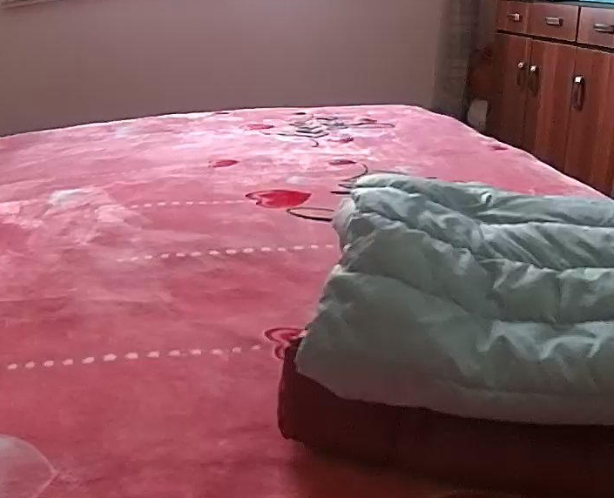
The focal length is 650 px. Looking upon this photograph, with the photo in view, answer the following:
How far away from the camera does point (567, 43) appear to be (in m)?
1.796

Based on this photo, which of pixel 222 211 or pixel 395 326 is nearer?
pixel 395 326

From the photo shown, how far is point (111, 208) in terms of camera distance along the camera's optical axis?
825 mm

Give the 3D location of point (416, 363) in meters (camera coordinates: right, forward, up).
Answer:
(0.052, 0.303, -0.054)

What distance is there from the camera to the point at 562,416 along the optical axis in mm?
281

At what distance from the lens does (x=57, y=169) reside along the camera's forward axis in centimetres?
107.0

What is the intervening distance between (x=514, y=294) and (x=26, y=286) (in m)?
0.488

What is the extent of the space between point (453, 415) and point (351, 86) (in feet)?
7.301

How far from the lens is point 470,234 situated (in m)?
0.363

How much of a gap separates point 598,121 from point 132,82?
158.3cm

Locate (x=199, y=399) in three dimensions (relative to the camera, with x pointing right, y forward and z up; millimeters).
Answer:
(-74, 430, -100)

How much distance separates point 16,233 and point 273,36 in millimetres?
1752

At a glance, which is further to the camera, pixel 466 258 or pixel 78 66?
pixel 78 66

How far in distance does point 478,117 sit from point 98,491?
231.1cm

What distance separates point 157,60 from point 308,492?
2180 mm

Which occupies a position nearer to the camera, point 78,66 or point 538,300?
point 538,300

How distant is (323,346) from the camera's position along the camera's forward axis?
0.324 metres

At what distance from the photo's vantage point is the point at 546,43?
1.896m

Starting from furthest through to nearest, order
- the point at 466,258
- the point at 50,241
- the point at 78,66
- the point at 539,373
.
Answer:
1. the point at 78,66
2. the point at 50,241
3. the point at 466,258
4. the point at 539,373

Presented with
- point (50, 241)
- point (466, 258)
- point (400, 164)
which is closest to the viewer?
point (466, 258)

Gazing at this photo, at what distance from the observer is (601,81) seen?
162.9 cm

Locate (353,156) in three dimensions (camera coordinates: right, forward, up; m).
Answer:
(0.073, 1.060, 0.153)

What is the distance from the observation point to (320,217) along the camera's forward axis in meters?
0.761
